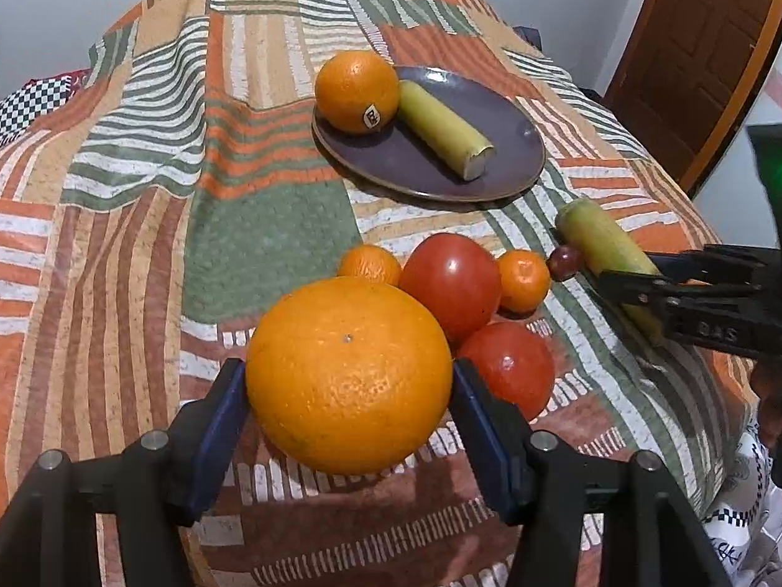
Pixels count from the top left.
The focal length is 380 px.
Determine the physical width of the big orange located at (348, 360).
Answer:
around 0.058 m
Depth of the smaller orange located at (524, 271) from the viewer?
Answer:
around 0.187 m
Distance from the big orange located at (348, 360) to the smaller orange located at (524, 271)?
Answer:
around 0.131 m
